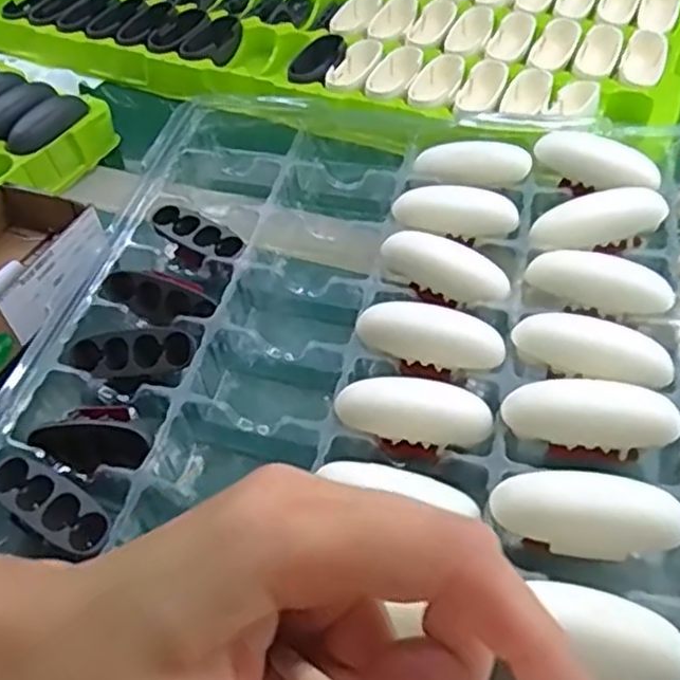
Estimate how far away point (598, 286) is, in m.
0.348
